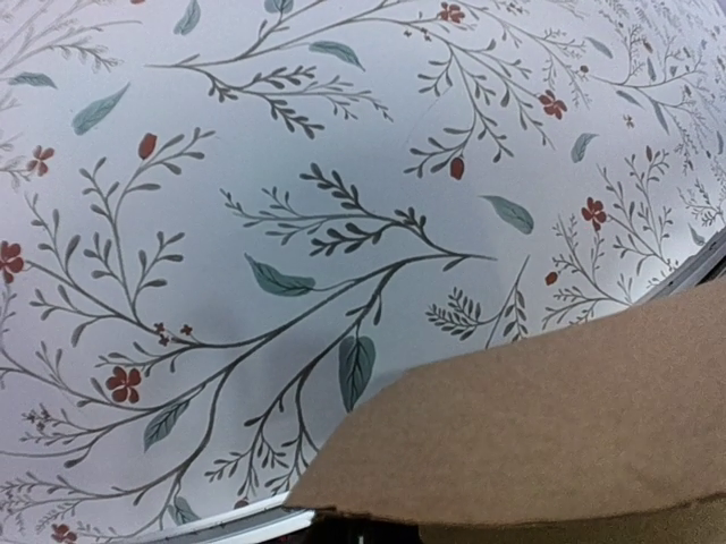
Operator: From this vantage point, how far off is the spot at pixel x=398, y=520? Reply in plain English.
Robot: About 6.1cm from the camera.
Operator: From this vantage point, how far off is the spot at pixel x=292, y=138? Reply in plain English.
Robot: About 14.9cm from the camera.
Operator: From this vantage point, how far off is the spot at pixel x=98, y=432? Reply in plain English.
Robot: About 12.4cm from the camera.
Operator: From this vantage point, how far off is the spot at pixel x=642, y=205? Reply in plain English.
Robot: About 19.2cm from the camera.
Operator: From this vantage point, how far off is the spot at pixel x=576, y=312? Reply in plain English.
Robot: About 17.4cm from the camera.
